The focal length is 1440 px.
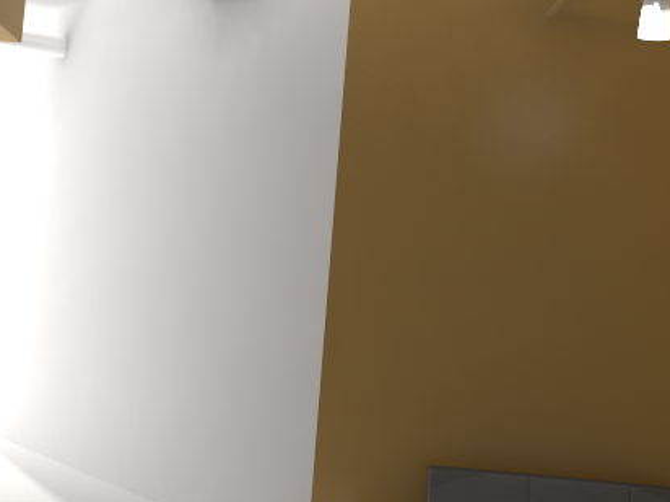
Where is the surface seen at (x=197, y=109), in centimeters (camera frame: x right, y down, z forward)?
(-112, -115, 1166)

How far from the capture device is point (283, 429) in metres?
10.0

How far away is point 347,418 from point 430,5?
2.83m

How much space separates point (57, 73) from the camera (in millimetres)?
14559

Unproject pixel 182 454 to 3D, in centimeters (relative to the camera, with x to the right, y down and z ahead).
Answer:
(-120, 159, 1134)

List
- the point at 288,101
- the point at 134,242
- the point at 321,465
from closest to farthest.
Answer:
the point at 321,465, the point at 288,101, the point at 134,242

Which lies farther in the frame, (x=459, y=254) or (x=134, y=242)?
(x=134, y=242)

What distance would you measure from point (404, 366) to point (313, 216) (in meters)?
1.19

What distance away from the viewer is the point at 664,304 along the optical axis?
977 centimetres

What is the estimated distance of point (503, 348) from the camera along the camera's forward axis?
973 cm

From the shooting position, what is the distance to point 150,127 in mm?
12437

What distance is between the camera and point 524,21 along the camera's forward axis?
980cm

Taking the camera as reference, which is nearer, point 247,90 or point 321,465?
point 321,465

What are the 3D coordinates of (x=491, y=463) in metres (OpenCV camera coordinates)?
(1.02, 1.39, 9.71)

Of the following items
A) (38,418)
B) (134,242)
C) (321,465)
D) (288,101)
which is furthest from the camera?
(38,418)

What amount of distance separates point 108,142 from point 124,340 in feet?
6.40

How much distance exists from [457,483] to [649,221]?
2168 mm

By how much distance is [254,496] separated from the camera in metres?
10.3

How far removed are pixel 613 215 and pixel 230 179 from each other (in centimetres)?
296

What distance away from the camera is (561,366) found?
32.0 feet

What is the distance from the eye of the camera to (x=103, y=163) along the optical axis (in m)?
13.3

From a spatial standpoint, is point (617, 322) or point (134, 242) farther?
point (134, 242)

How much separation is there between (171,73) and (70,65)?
2.48m
